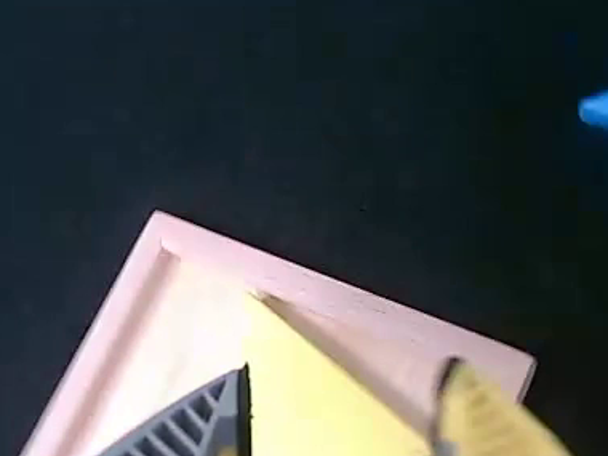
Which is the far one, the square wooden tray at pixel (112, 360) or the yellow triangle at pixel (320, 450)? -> The square wooden tray
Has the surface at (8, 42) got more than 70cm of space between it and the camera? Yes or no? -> No
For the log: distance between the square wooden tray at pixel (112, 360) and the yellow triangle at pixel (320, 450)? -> 7.3cm
